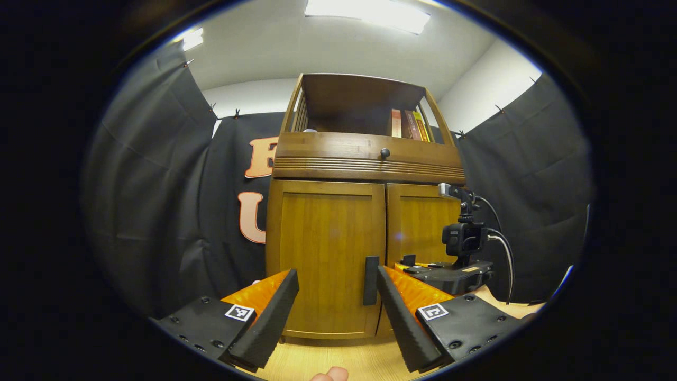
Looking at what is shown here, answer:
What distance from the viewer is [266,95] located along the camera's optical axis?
1.92 m

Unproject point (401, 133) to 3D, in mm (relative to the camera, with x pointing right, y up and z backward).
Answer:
(266, 282, -635)

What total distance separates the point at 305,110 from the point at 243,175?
563 millimetres

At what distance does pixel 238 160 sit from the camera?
3.063 feet

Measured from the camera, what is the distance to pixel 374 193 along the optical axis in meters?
0.40

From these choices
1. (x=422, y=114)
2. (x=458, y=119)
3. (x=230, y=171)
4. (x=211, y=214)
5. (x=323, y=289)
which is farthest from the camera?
(x=458, y=119)

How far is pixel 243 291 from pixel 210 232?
3.242ft

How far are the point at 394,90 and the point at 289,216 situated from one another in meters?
0.81

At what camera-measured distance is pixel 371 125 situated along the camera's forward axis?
0.88 metres

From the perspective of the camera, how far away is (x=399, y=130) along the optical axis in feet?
2.09

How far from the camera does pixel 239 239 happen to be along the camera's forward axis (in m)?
0.85

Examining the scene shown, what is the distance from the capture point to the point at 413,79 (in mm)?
1761

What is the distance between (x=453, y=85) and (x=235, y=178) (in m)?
2.94

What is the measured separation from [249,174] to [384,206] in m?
0.84

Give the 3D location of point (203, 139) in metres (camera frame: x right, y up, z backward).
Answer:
(-0.897, 0.407, -0.815)

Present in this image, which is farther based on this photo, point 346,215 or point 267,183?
point 267,183

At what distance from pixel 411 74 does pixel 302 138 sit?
2.42 meters

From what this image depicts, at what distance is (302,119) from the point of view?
28.73 inches

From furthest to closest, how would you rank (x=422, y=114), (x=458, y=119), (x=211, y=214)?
(x=458, y=119), (x=211, y=214), (x=422, y=114)

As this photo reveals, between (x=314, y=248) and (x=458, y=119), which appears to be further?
(x=458, y=119)

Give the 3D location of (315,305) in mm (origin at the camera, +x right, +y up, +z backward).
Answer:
(-53, -304, -319)

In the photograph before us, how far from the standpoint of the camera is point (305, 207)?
379mm

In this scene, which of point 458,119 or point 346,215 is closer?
point 346,215
